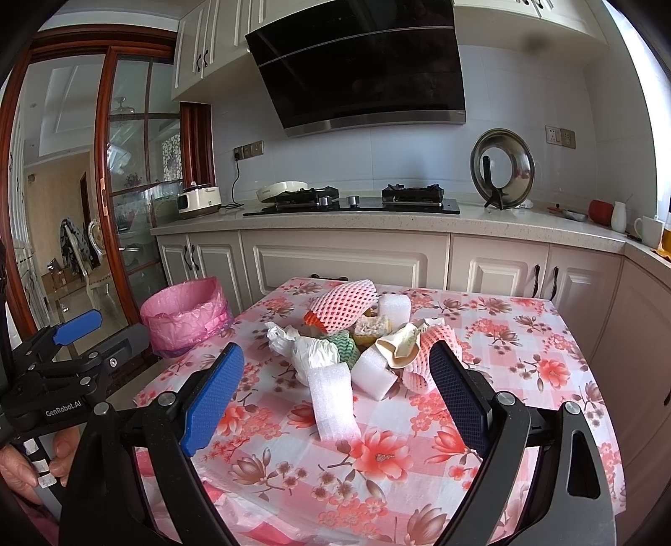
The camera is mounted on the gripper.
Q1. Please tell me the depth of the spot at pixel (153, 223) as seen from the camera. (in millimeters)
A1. Close to 1369 millimeters.

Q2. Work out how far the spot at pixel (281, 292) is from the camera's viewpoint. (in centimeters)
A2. Its depth is about 74.7 centimeters.

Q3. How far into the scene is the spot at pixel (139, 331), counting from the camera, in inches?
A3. Estimated at 5.2 inches.

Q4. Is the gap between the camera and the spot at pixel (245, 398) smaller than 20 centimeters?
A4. no

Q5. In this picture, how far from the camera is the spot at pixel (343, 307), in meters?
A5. I'd estimate 0.429 meters.

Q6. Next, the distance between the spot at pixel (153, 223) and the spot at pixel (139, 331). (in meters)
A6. approx 1.693 meters

